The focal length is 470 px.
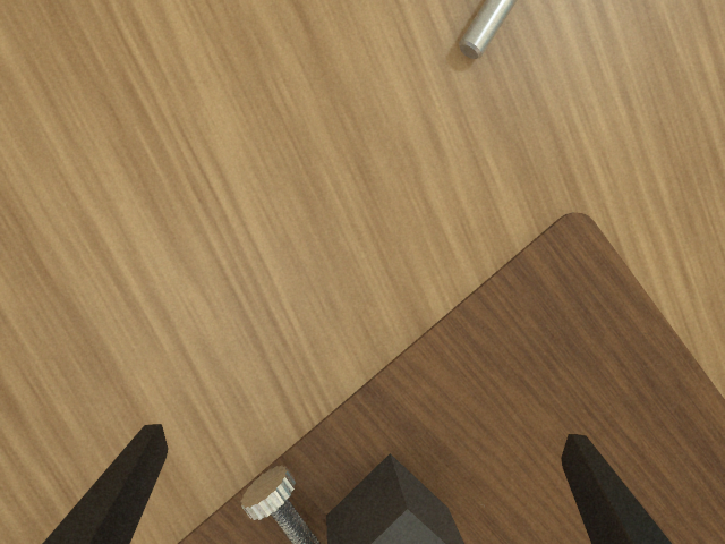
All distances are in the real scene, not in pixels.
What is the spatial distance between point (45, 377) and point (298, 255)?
0.402 feet

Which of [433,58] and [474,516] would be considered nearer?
[433,58]

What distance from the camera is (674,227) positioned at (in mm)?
229

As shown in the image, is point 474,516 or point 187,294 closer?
point 187,294

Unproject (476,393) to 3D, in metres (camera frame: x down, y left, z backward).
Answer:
(0.058, -0.054, -0.226)

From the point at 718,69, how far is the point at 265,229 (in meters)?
0.222

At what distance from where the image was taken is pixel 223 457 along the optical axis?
0.723 ft

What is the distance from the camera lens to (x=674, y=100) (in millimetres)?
221

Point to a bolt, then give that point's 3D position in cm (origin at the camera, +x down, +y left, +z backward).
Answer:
(275, 501), at (9.6, 3.6, -19.9)

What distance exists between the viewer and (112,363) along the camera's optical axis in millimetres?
210

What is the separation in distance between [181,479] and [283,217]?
13.0 cm

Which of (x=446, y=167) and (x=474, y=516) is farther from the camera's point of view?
(x=474, y=516)

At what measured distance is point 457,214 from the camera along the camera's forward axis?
217 mm

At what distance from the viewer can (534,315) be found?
8.83 inches

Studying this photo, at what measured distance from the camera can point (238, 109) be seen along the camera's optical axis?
0.202 metres

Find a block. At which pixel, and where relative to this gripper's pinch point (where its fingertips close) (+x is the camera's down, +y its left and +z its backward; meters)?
(391, 511), offset (0.052, -0.011, -0.066)

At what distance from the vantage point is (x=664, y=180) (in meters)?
0.225

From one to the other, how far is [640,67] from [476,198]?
0.096 metres

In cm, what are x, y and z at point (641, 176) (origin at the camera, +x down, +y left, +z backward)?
(-4.5, -13.2, -22.4)
